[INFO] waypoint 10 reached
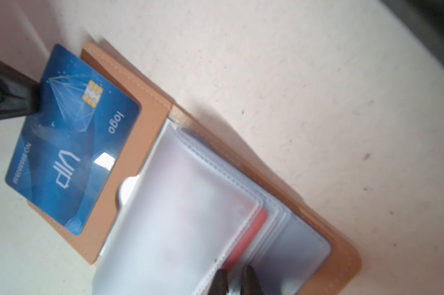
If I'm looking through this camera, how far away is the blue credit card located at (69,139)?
11.7 centimetres

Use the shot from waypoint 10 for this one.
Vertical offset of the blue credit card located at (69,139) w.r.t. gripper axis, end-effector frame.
up by 4.2 centimetres

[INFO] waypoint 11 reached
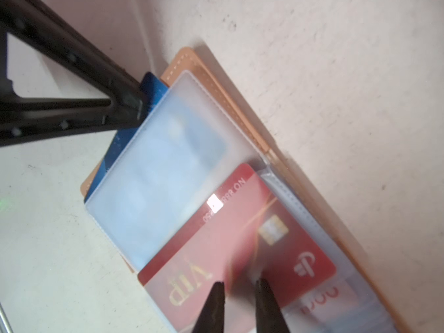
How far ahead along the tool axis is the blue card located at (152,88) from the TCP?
4.9 centimetres

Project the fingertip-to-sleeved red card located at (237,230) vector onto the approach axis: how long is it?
1.1 centimetres

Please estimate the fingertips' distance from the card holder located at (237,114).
7.2 centimetres

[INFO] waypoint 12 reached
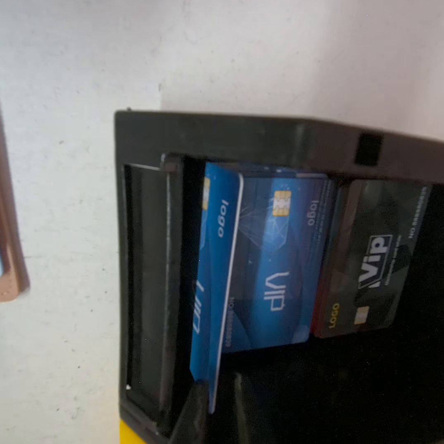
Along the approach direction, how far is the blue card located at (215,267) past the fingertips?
1.9 centimetres

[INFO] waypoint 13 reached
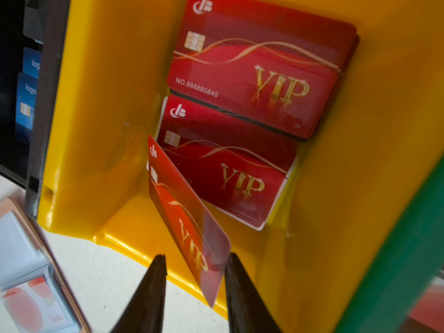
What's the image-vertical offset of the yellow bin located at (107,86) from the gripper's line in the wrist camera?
up by 6.7 centimetres

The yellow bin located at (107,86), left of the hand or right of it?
left

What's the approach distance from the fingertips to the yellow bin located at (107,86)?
3.3 centimetres

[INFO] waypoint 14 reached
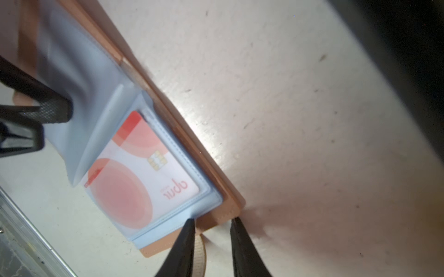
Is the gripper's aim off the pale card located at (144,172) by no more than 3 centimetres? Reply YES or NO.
NO

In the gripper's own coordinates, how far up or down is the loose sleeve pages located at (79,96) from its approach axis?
up by 6.6 centimetres

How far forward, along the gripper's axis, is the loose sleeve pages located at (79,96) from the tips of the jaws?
3.6 centimetres

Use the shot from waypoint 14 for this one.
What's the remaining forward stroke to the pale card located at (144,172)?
1.3 centimetres

